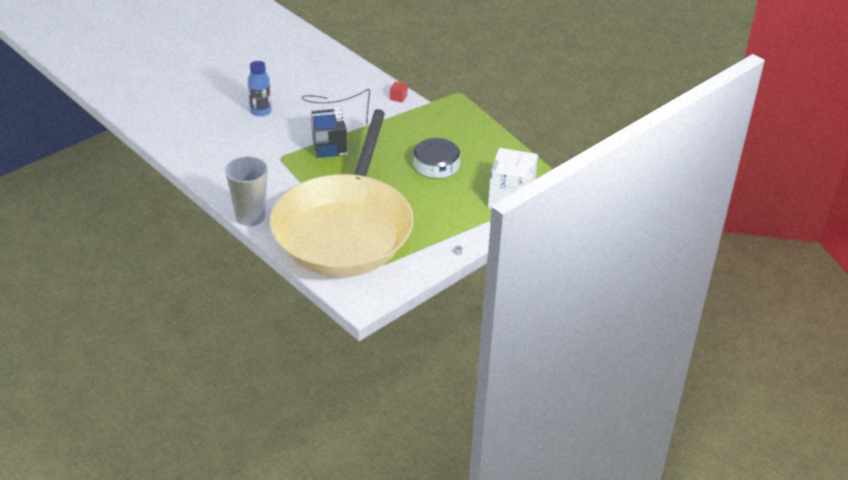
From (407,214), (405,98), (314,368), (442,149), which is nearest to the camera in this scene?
(407,214)

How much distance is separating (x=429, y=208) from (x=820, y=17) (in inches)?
49.71

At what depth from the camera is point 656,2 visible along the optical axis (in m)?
4.252

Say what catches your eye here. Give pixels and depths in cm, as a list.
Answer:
- box [329, 133]: 220.8 cm
- bottle [259, 89]: 229.7 cm

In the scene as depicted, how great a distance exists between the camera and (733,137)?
1.810m

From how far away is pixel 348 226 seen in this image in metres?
2.090

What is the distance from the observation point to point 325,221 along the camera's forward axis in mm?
2099

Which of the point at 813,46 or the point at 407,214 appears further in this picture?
the point at 813,46

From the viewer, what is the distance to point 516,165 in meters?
2.104

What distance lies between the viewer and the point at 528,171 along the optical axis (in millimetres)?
2092

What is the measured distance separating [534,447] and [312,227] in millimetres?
536

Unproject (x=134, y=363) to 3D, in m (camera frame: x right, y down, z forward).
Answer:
(-0.688, 0.293, 2.898)

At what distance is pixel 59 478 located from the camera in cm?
263.8

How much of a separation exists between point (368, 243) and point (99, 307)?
1223 millimetres

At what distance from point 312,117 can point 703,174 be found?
764 mm

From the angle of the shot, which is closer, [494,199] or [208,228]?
[494,199]

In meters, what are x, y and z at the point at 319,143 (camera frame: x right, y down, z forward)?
(-0.190, -0.175, 2.218)

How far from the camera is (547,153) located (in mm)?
3572
